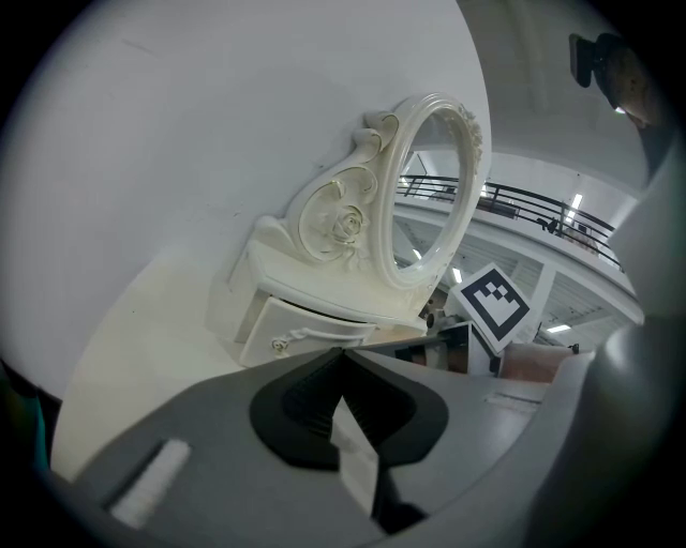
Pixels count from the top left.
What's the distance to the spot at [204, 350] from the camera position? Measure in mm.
116 mm
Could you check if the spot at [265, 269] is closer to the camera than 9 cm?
No
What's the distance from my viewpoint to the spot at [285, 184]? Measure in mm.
230 mm
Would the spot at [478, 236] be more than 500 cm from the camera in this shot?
No
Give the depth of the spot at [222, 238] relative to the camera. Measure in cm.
20.9 cm
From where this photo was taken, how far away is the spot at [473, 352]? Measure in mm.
94 mm
